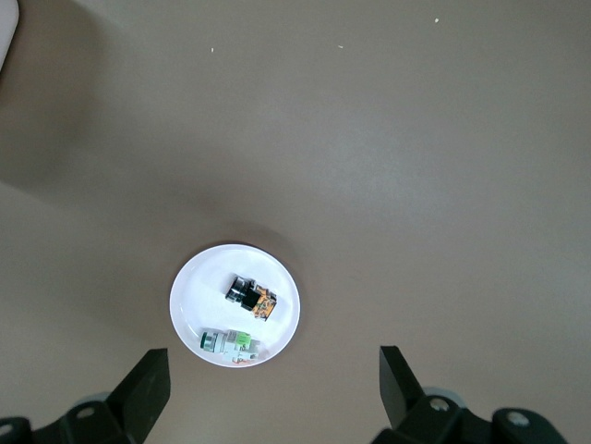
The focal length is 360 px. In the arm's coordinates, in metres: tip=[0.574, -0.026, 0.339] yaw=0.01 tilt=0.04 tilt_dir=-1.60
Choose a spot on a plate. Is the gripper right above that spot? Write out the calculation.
Plate: at (199, 287)
Spot straight below the gripper: (288, 228)
Gap right in the picture ≈ -0.127 m
Gap up in the picture ≈ -0.082 m
Picture right, in the arm's axes = (cos(yaw), sin(yaw)) = (cos(0.01), sin(0.01)) = (1.000, 0.010)
Picture up, in the arm's axes = (-sin(yaw), cos(yaw)) = (-0.010, 1.000)
Move = gap right × picture right + gap up × picture up = -0.127 × (1.000, 0.010) + (-0.082) × (-0.010, 1.000) = (-0.126, -0.083) m
Target = tip + move = (0.574, -0.026) + (-0.126, -0.083) = (0.448, -0.109) m
Length of the move = √((-0.126)² + (-0.083)²) = 0.151 m
Lined up (within 0.02 m)? 0.151 ≥ 0.02, so no
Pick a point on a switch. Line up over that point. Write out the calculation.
Switch: at (252, 296)
Spot straight below the gripper: (288, 228)
Gap right in the picture ≈ -0.048 m
Gap up in the picture ≈ -0.088 m
Picture right, in the arm's axes = (cos(yaw), sin(yaw)) = (cos(0.01), sin(0.01)) = (1.000, 0.010)
Picture up, in the arm's axes = (-sin(yaw), cos(yaw)) = (-0.010, 1.000)
Move = gap right × picture right + gap up × picture up = -0.048 × (1.000, 0.010) + (-0.088) × (-0.010, 1.000) = (-0.047, -0.088) m
Target = tip + move = (0.574, -0.026) + (-0.047, -0.088) = (0.527, -0.114) m
Length of the move = √((-0.047)² + (-0.088)²) = 0.100 m
Lined up already (within 0.02 m)? 0.100 ≥ 0.02, so no
